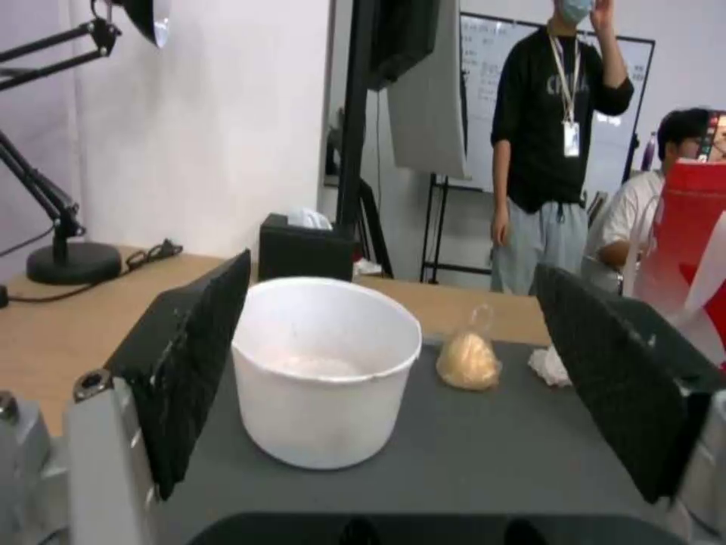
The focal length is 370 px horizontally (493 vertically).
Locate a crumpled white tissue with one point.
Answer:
(550, 366)

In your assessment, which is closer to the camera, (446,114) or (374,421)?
(374,421)

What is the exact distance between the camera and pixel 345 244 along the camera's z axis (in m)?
0.769

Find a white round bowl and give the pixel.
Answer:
(325, 366)

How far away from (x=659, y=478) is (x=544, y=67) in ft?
6.660

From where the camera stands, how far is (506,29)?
2.732 m

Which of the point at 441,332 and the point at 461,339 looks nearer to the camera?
the point at 461,339

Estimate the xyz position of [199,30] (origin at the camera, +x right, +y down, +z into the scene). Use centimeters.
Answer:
(-35.4, -38.9, 78.5)

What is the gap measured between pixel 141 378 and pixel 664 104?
12.915 ft

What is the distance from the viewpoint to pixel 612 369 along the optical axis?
0.090 meters

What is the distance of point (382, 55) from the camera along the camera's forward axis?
0.913 meters

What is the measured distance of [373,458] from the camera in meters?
0.398

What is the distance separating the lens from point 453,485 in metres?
0.380

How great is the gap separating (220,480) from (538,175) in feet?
6.110

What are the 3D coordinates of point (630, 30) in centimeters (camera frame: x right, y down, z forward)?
(206.7, -140.1, 283.0)

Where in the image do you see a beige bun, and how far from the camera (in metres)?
[470,359], 0.526 metres

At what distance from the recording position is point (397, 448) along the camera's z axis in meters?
0.413

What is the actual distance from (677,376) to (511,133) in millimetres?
1962

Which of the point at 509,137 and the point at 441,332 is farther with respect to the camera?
the point at 509,137

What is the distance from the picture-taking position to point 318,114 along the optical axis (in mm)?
832
